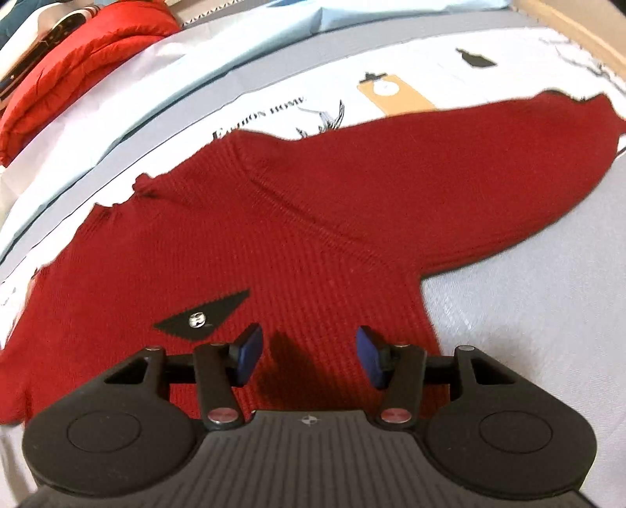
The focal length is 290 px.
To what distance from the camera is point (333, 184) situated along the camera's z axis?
220 millimetres

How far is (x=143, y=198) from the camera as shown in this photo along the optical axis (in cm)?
25.3

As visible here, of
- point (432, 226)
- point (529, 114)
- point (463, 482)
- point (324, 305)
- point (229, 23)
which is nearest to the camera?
point (463, 482)

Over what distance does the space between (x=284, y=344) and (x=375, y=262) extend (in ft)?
0.245

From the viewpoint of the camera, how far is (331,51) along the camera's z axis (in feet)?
1.172

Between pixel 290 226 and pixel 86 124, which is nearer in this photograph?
pixel 290 226

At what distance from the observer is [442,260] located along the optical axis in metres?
0.179

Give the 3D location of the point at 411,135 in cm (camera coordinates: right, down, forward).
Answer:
(8.9, -11.2, 23.1)

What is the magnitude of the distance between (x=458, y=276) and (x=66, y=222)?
21.94 inches

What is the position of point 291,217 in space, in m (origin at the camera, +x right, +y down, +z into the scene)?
(-0.014, -0.032, 0.209)

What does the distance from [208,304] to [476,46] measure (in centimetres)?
49.5

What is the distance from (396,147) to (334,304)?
5.90 inches

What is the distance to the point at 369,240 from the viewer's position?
7.51 inches

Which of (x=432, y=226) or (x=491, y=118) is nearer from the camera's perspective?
(x=432, y=226)

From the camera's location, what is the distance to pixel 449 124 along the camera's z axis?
9.03 inches

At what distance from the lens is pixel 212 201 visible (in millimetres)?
229

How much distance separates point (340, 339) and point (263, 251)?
0.076 m

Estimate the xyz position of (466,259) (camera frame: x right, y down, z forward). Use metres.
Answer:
(0.105, -0.002, 0.179)

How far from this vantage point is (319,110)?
0.298 meters

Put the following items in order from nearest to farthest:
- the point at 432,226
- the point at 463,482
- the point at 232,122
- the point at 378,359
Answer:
1. the point at 463,482
2. the point at 378,359
3. the point at 432,226
4. the point at 232,122

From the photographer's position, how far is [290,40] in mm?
396

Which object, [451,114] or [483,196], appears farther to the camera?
[451,114]

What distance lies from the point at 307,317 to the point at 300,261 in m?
0.035
